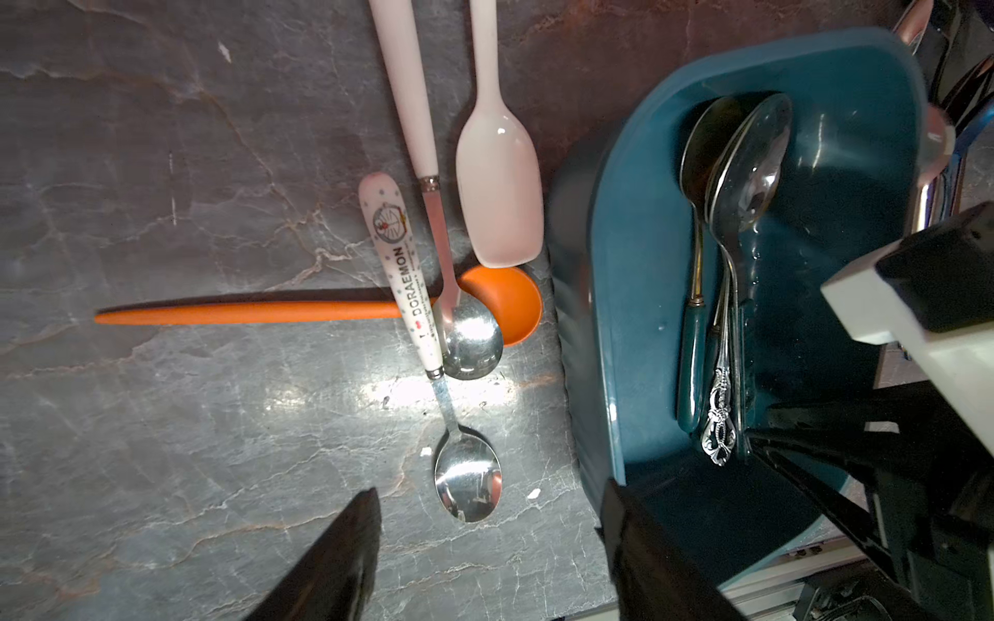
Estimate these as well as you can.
Prompt: If a crop box centered on the white-handled spoon @ (419, 135) were slid until it was centered on the orange spoon @ (258, 312), would it slide left or right?
Options: right | left
Response: left

Prompt: Which direction would be a mistaken instruction for sliding from the Doraemon spoon @ (414, 318) over to the orange spoon @ (258, 312) in this image, left or right?
Options: right | left
Response: right

Prompt: In a y-up frame laid over the photo, is the y component of the offset vector from the orange spoon @ (258, 312) toward the white-handled spoon @ (419, 135) negative or positive?
Options: negative | positive
Response: positive

Prompt: If pixel rows were numbered from the bottom of the photo upward, which of the orange spoon @ (258, 312) or the white-handled spoon @ (419, 135) would sit on a higher-numbered row?
Options: the white-handled spoon | the orange spoon
Response: the white-handled spoon

